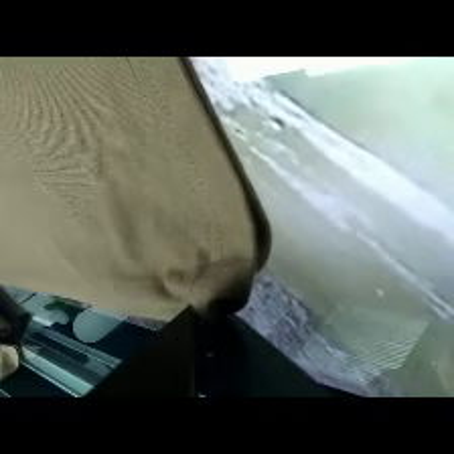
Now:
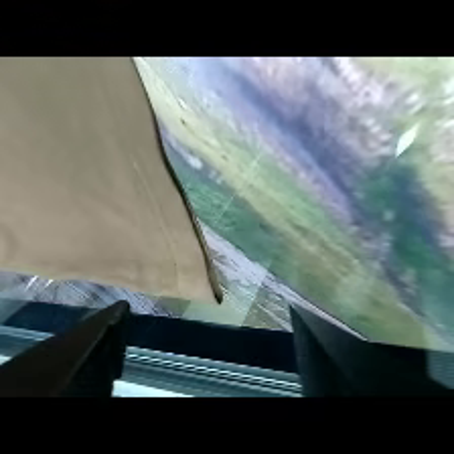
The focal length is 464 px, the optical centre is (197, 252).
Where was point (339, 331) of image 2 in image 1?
on the gripper
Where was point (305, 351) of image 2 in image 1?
on the gripper
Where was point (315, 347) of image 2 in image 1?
on the gripper
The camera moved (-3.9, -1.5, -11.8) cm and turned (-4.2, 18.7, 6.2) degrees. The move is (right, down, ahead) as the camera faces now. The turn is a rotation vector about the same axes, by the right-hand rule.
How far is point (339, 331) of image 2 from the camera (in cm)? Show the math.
Match in image 1: it moves with the camera, so can't triangulate
Estimated depth: about 13.0 cm
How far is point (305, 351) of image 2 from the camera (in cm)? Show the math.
Match in image 1: it moves with the camera, so can't triangulate
Estimated depth: about 14.5 cm
